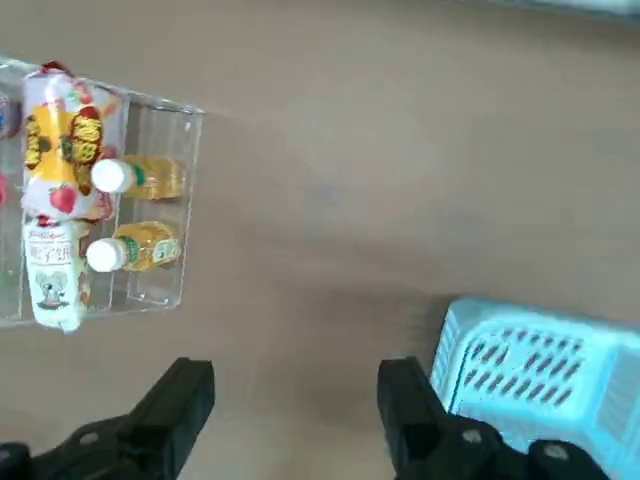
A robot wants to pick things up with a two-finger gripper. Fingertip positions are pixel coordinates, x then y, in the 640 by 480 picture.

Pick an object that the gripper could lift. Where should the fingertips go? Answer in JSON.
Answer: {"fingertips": [[111, 228], [128, 273]]}

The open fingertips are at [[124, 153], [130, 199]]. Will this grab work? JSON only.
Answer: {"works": true}

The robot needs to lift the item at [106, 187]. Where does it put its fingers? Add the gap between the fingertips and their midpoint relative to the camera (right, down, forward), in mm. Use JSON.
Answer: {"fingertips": [[119, 146], [128, 207]], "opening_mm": 74, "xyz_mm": [-246, -83, 476]}

